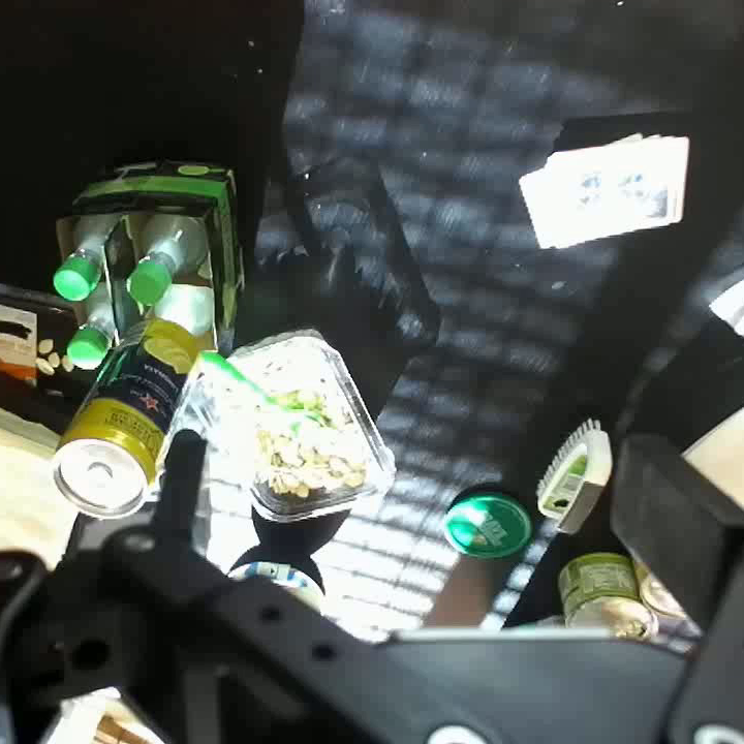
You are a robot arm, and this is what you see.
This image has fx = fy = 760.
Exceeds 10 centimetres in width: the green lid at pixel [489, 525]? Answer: Nope
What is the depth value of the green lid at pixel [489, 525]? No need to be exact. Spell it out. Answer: Seventy-eight centimetres
